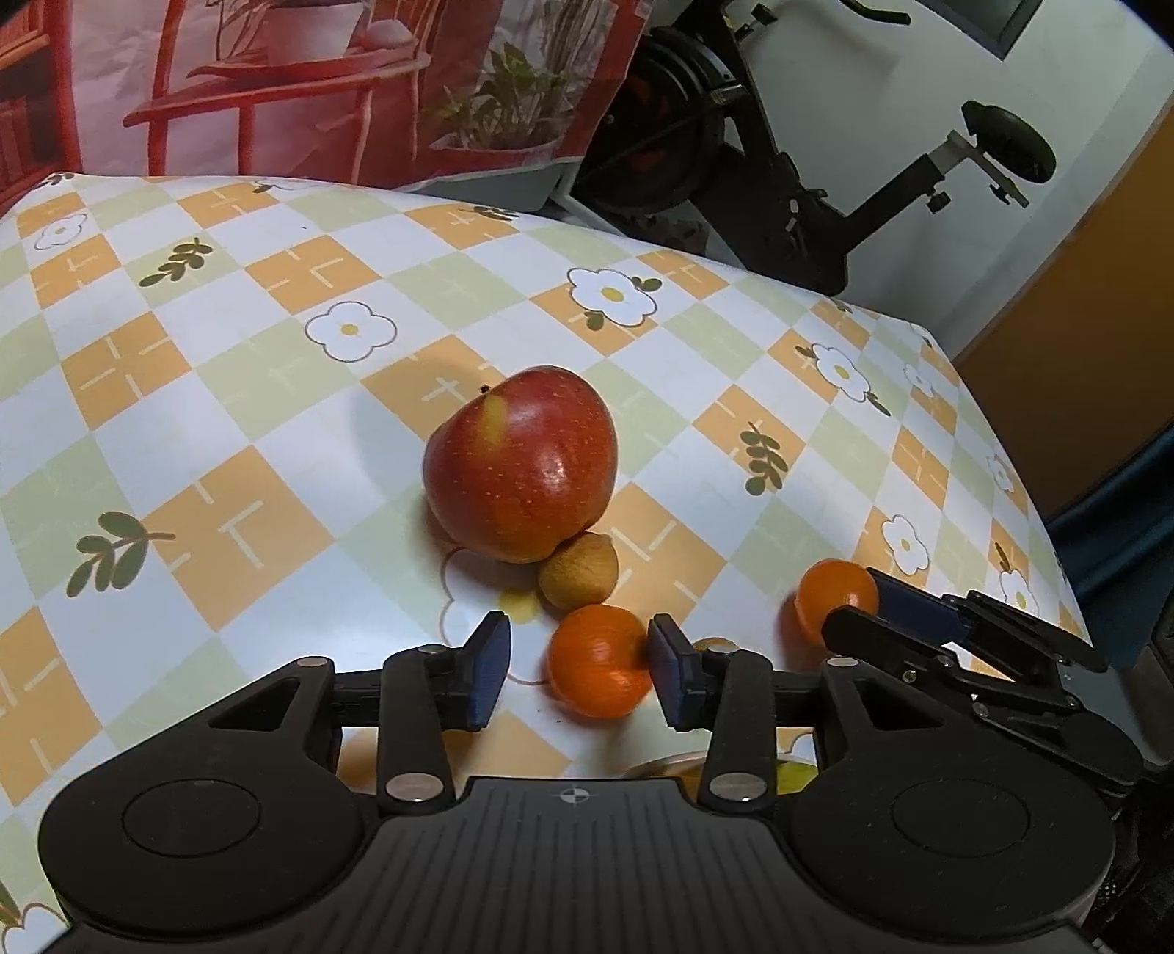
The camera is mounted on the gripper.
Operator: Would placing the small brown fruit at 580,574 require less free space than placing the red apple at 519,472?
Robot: yes
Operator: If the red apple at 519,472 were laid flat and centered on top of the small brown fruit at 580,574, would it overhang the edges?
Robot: yes
